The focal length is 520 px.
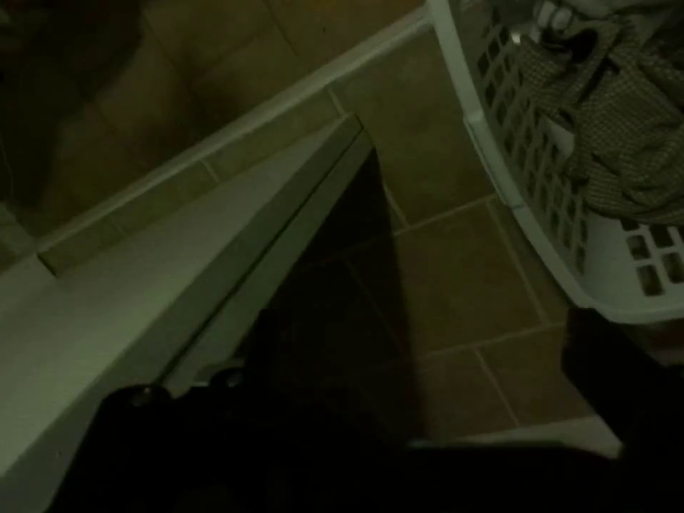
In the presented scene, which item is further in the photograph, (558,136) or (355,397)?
(355,397)

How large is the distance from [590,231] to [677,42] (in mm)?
272

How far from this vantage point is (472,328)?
1051mm

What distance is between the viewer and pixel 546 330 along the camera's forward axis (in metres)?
1.015

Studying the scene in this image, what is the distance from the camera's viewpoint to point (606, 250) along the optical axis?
76.7 centimetres

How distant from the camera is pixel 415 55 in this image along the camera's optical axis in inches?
34.17

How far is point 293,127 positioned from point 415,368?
0.570 m

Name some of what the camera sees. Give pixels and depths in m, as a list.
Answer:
- tiled floor (469, 263): 0.979 m

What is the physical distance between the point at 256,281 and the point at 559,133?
0.587 meters

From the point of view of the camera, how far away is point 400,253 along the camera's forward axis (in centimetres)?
100.0

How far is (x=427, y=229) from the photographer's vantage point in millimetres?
965

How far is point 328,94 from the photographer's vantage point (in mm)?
935

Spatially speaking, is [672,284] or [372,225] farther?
[372,225]

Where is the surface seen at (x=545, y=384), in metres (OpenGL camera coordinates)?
(0.418, -0.263, -1.085)

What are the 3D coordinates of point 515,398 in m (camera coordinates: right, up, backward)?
(0.369, -0.304, -1.124)

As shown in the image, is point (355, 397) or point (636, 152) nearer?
point (636, 152)

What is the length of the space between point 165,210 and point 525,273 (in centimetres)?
76.8

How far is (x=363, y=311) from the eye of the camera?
3.568 ft
